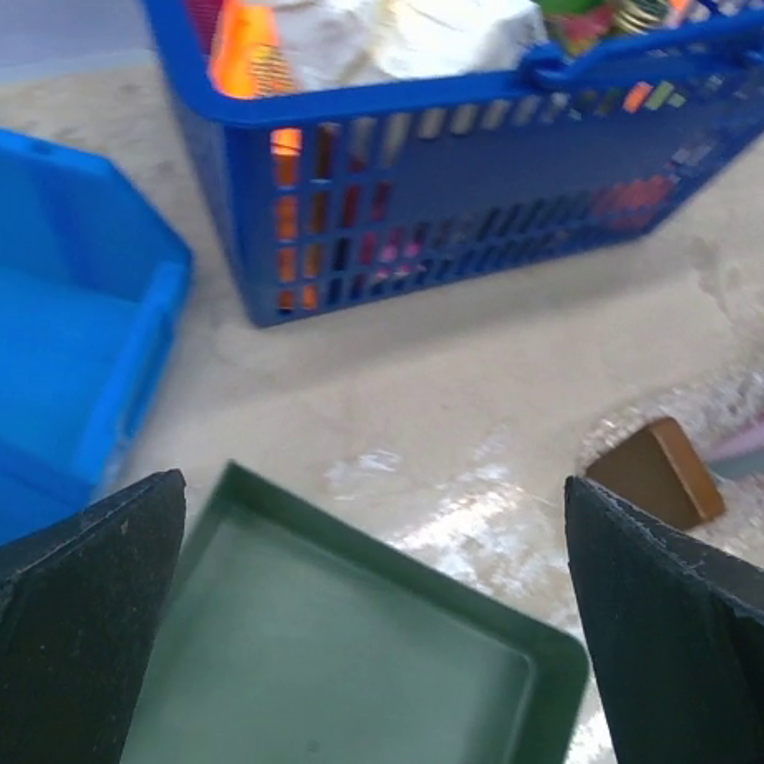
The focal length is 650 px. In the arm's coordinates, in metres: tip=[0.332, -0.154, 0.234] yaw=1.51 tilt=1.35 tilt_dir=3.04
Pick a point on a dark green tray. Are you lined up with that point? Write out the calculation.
Dark green tray: pixel (347, 663)
Spot straight below the gripper: (308, 630)
Gap right in the image ≈ 0.022 m
Gap up in the image ≈ -0.016 m
Image right, in the arm's axes = (cos(yaw), sin(yaw)) = (cos(1.51), sin(1.51)) = (0.061, 0.998)
Image up, in the arm's axes = (-sin(yaw), cos(yaw)) = (-0.998, 0.061)
Move = gap right · image right + gap up · image up = 0.022 · (0.061, 0.998) + (-0.016) · (-0.998, 0.061) = (0.017, 0.021) m
Target = tip + move = (0.332, -0.154) + (0.017, 0.021) = (0.349, -0.133) m
Length of the move = √(0.017² + 0.021²) = 0.027 m
Lined up (within 0.02 m)? 0.027 ≥ 0.02, so no
